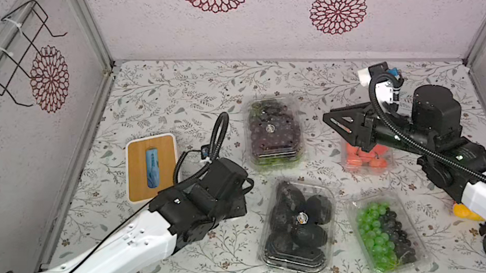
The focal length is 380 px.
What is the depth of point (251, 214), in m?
0.916
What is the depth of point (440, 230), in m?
0.891
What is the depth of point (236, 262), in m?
0.846
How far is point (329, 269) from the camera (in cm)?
83.9
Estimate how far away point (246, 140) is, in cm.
100.0
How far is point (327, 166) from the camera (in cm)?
99.9
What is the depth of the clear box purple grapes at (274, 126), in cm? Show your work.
Edges: (250, 126), (298, 126)
Actual span ~ 12.8 cm
Apparent span = 298 - 250 = 48 px
Distance = focal length * actual span / apparent span = 380 * 12.8 / 48 = 101.3 cm
